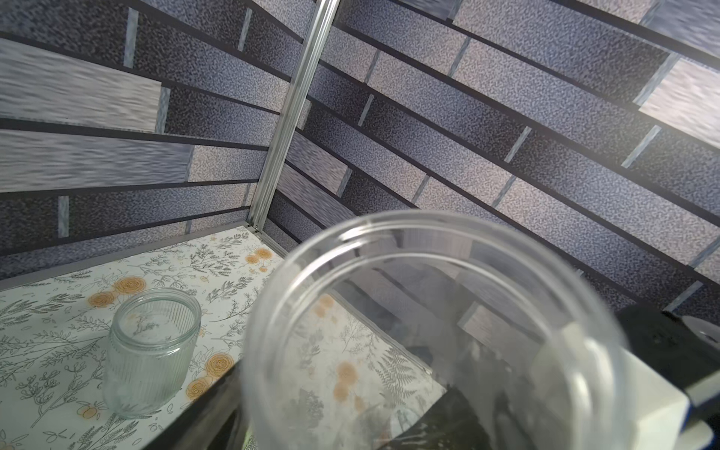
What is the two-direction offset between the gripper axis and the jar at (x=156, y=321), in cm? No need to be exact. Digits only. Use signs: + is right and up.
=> (-22, -12)
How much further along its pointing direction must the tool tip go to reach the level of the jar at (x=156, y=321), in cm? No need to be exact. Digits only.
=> 14
